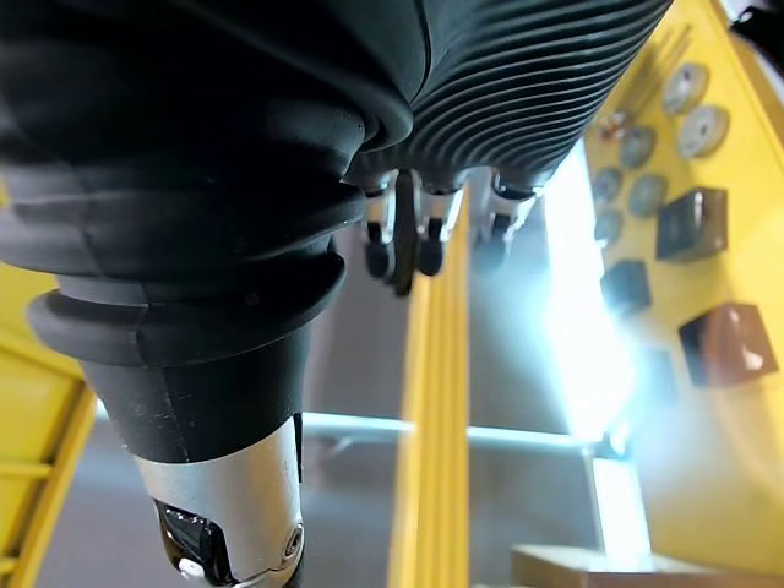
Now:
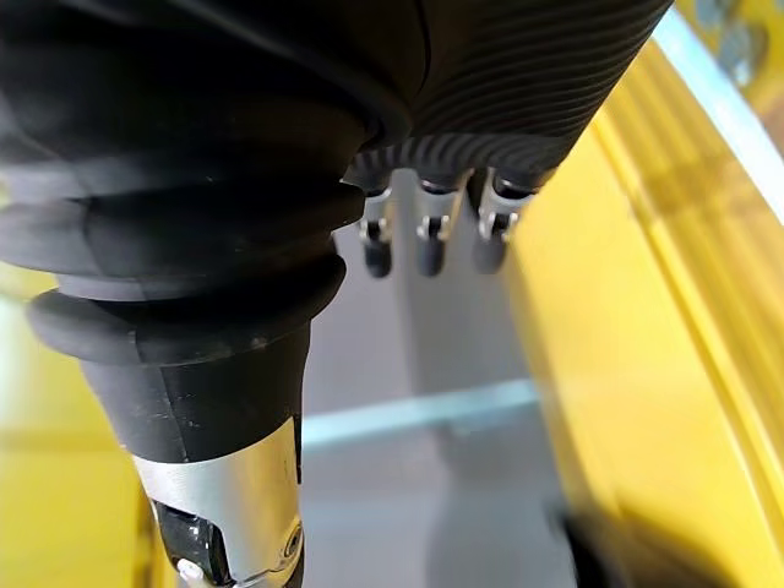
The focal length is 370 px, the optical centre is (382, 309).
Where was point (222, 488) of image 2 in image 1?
on the gripper
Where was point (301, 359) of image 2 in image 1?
on the gripper
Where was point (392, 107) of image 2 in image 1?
on the gripper
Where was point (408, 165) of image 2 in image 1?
on the gripper
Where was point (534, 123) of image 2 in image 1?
on the gripper
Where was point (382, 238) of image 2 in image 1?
on the gripper
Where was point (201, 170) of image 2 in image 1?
on the gripper
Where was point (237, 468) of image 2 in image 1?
on the gripper
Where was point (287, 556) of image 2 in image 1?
on the gripper
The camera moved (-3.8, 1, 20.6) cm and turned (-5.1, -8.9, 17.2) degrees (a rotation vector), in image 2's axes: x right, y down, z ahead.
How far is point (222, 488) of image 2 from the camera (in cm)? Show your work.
Match in image 1: it moves with the camera, so can't triangulate
Estimated depth ≈ 7.5 cm
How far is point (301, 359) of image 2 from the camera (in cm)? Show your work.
Match in image 1: it moves with the camera, so can't triangulate
Estimated depth ≈ 7.7 cm
